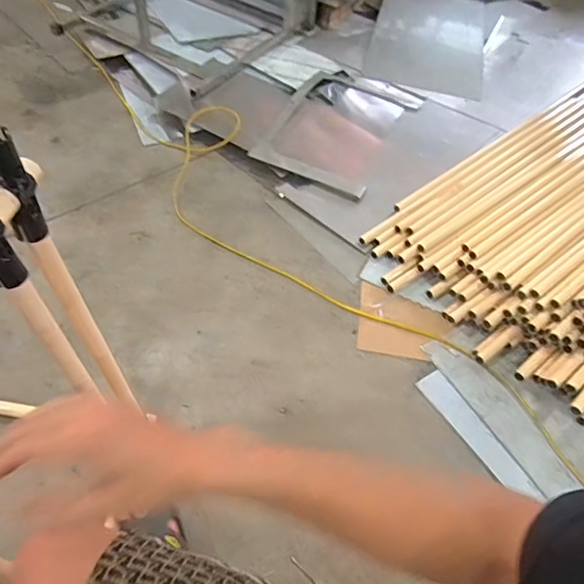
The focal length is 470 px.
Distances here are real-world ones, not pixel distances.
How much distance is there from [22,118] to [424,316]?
148.9cm

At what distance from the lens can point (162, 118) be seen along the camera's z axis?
65.40 inches

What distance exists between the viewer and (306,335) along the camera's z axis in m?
1.182

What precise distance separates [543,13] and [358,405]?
6.575 ft

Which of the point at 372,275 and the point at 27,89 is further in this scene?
the point at 27,89

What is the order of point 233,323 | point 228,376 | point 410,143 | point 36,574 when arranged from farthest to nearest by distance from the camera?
point 410,143
point 233,323
point 228,376
point 36,574

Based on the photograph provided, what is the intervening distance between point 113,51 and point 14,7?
1.686 feet

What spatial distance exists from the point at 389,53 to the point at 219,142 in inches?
40.97

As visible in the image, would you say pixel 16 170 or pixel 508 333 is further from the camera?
pixel 508 333

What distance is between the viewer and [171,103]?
169.3 cm

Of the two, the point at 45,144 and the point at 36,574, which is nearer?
the point at 36,574

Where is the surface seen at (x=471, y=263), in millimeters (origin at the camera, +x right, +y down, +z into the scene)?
(470, -75, 1237)

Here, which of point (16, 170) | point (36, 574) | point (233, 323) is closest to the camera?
point (36, 574)

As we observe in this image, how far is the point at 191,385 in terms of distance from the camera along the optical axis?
1.054 m

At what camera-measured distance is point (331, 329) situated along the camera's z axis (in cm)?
119.0

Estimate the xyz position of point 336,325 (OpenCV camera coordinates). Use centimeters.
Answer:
(11.3, 8.5, 119.6)

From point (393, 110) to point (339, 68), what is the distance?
29.6 centimetres

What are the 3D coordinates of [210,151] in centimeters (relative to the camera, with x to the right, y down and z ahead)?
(-26.2, -45.3, 152.3)

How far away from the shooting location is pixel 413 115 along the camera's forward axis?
1696 millimetres

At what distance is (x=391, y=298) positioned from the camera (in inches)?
49.86

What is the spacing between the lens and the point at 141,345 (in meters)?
1.122

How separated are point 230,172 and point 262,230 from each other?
230 millimetres

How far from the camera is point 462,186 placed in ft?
4.618
